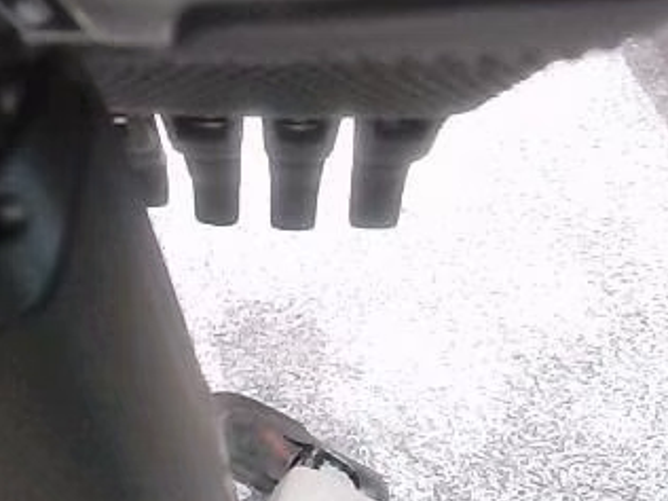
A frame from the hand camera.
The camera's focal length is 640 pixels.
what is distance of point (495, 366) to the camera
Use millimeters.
620 millimeters
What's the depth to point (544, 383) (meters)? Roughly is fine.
0.62 meters
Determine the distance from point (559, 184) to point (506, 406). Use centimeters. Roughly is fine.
23 centimeters
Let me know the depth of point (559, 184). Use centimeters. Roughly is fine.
67 centimeters
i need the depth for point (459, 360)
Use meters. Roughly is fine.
0.62 meters
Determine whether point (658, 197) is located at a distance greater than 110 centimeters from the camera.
No
